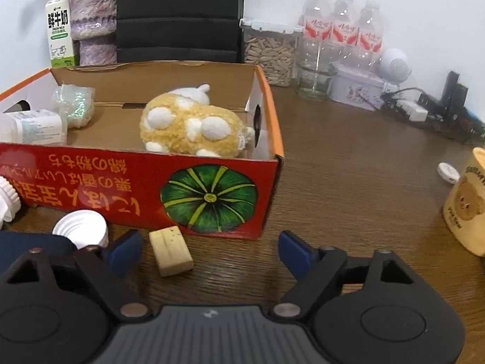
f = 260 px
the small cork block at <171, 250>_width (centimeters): 2.2
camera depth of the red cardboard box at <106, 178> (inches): 6.0
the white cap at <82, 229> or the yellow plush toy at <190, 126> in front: white cap
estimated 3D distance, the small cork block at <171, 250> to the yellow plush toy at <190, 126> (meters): 0.112
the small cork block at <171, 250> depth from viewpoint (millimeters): 157
